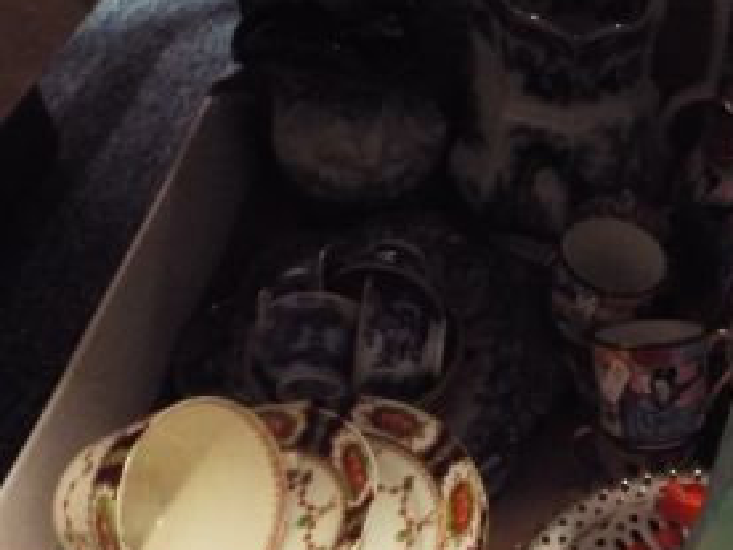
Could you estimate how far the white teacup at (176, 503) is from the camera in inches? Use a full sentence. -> From where the picture was taken, the white teacup at (176, 503) is about 30.1 inches away.
